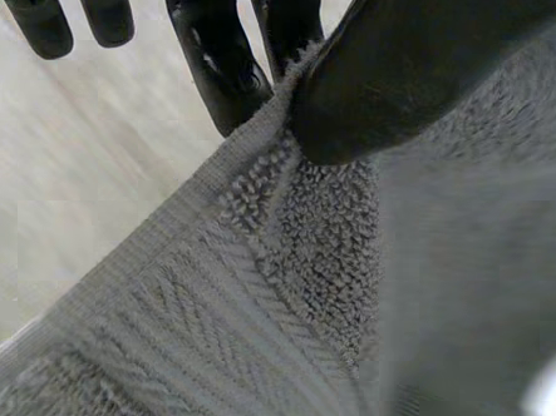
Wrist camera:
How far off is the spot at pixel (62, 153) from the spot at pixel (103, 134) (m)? 0.06
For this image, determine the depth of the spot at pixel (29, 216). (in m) 0.60
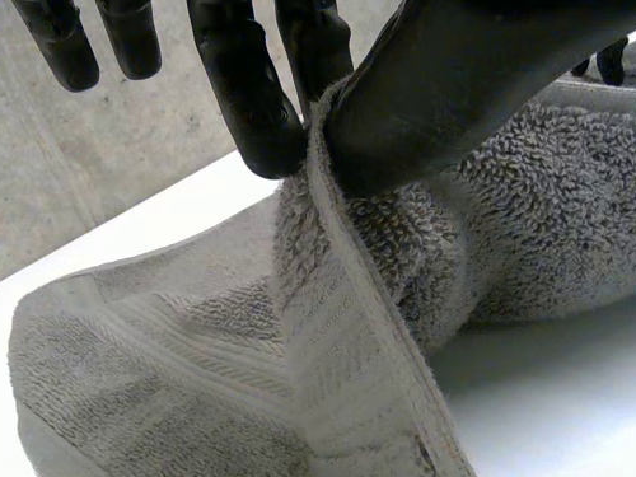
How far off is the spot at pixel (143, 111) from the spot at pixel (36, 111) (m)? 0.15
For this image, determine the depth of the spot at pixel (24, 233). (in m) 0.62
